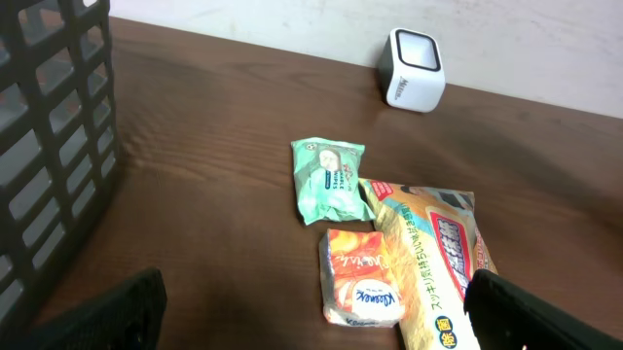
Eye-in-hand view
Does the spot at pixel (162, 251) fall at a range of less than 60cm from the camera?
A) Yes
B) No
-> A
I want the one farther from the camera, the spot at pixel (144, 294) or the spot at pixel (360, 39).
A) the spot at pixel (144, 294)
B) the spot at pixel (360, 39)
-> B
Distance of the spot at pixel (318, 21) from the lens?
A) 53.4cm
B) 93.9cm
C) 165.1cm
D) 290.1cm
-> A
Which one is less deep in the scene, the spot at pixel (403, 25) or the spot at pixel (339, 157)?
A) the spot at pixel (339, 157)
B) the spot at pixel (403, 25)
-> A
Depth estimate for the spot at pixel (558, 146), please.
A) 216.8cm
B) 429.4cm
C) 55.3cm
D) 109.5cm
-> C
Measure how far the spot at pixel (162, 251) and the spot at pixel (558, 146) are from each other.
A) 64.1cm
B) 112.5cm
-> A
Could you work out the distance between the spot at pixel (360, 39) and the spot at pixel (318, 21)?
A) 8.1cm
B) 4.3cm
-> A
